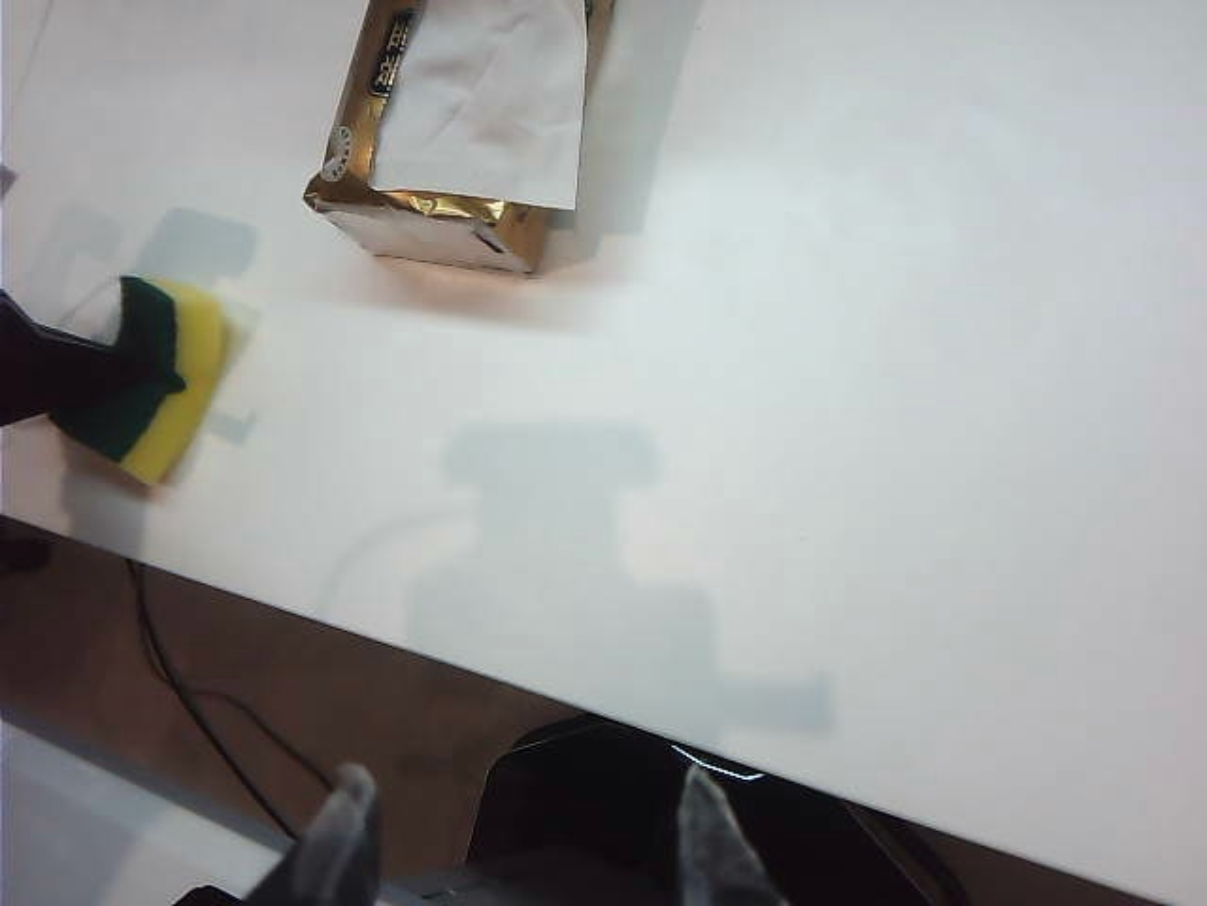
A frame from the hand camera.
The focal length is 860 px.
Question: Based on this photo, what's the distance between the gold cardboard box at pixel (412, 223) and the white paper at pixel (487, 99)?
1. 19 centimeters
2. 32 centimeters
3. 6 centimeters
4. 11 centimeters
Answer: 3

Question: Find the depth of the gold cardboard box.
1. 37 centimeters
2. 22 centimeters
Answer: 1

